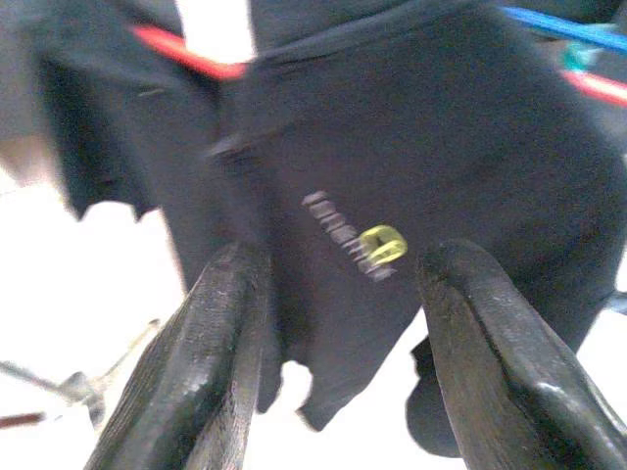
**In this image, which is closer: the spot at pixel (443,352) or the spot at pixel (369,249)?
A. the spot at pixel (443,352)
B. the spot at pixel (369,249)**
A. the spot at pixel (443,352)

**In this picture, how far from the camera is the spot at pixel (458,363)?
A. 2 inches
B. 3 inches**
B. 3 inches

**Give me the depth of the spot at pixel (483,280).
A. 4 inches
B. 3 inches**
B. 3 inches

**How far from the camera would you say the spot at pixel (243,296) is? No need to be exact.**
3 inches

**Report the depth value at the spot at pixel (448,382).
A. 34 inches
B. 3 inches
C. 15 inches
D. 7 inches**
B. 3 inches

